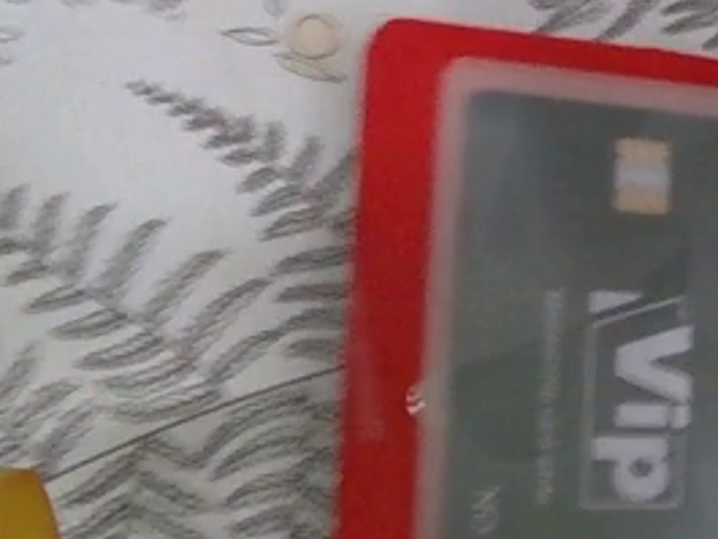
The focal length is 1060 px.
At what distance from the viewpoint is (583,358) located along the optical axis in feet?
0.494

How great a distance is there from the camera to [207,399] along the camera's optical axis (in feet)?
0.535

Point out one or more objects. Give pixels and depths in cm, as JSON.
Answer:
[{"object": "grey VIP card", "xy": [610, 423], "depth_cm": 15.0}]

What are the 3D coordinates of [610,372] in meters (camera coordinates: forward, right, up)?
(0.151, 0.036, -0.015)

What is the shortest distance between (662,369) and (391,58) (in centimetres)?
6.1

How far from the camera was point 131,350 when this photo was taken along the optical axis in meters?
0.164

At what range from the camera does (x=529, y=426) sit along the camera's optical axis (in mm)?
149

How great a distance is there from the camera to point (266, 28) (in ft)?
0.550

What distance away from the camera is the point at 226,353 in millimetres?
164

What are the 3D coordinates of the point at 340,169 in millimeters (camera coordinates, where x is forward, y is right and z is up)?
(166, -3, 16)

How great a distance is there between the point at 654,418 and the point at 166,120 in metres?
0.085

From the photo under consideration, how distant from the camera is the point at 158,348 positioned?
0.538ft

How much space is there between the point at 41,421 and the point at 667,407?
0.292 feet

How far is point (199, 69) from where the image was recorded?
167 mm
